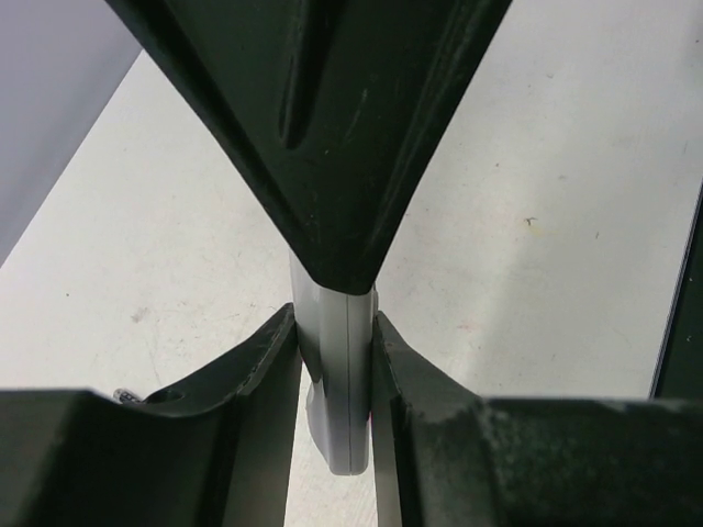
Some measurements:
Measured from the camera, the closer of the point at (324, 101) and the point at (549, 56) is the point at (324, 101).
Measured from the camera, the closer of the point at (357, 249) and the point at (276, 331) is the point at (357, 249).
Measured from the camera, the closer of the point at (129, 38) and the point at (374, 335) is the point at (374, 335).
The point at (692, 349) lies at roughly 11.1 inches from the camera.
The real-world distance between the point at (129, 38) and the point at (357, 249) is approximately 29.2 inches.
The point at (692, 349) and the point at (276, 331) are 11.7 inches apart.
